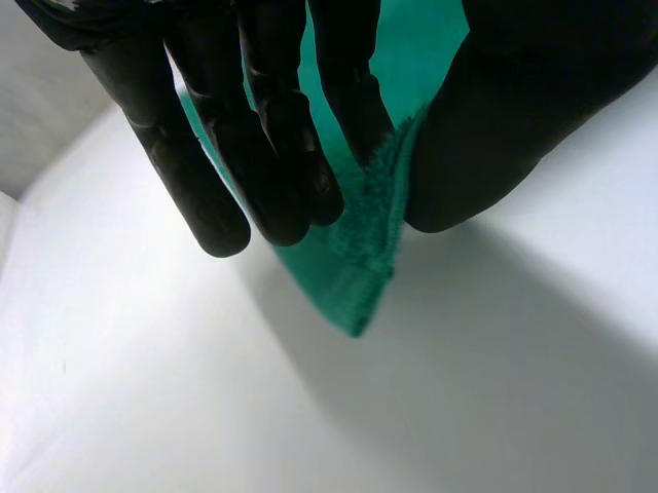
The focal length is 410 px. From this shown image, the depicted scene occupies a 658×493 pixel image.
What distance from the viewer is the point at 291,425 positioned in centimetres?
16.8

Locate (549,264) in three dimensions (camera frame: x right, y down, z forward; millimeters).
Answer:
(84, 6, 153)

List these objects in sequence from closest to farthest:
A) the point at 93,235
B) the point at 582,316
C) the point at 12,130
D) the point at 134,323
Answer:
the point at 582,316 → the point at 134,323 → the point at 93,235 → the point at 12,130

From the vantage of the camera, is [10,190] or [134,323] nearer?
[134,323]

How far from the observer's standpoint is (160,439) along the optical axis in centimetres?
19.8

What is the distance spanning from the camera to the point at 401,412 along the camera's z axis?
15.0 cm

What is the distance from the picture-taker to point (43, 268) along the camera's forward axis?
1.319 feet

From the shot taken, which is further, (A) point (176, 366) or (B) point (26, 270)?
(B) point (26, 270)

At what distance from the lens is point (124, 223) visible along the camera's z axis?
35.7 cm

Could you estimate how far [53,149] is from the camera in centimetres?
60.2

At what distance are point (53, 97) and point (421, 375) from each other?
2.151 ft

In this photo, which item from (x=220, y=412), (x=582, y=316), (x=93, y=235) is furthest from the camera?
(x=93, y=235)

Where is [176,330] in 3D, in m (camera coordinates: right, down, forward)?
(-0.090, 0.047, 0.236)

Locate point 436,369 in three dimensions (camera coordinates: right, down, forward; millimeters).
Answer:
(40, 45, 153)

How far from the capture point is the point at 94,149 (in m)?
0.545

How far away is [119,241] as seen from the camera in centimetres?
34.2

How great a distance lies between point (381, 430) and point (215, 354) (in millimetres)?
100

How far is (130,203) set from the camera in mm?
376

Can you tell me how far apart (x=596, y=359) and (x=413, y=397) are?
0.062 metres

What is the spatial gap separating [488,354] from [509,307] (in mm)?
20

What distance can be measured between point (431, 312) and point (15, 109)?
66.1 centimetres

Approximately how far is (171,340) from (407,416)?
14.8cm
